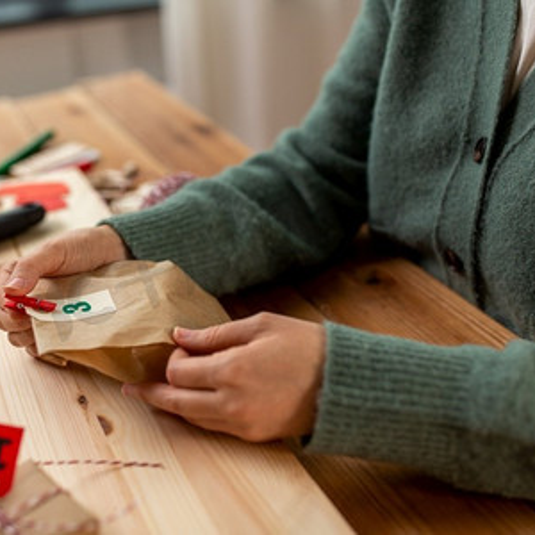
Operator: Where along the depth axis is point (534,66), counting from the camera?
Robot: about 94.6 cm
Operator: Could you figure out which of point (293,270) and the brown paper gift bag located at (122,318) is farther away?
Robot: point (293,270)
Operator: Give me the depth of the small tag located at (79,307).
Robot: about 93.5 cm
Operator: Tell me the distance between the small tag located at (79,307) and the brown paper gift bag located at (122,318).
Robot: about 3.9 cm
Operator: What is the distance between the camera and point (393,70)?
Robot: about 104.4 cm
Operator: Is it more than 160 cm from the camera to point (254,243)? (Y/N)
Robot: N
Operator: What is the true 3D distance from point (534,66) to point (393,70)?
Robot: about 13.3 cm
